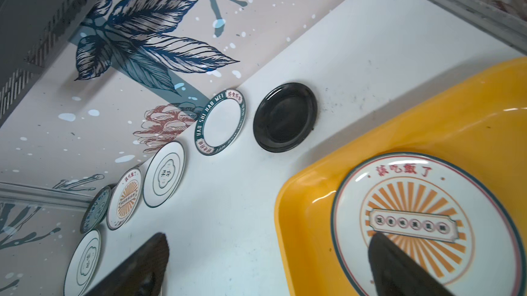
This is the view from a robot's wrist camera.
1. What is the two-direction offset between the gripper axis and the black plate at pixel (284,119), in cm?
3.8 cm to the right, then 9.7 cm down
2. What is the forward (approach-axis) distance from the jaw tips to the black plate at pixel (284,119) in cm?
33.2 cm
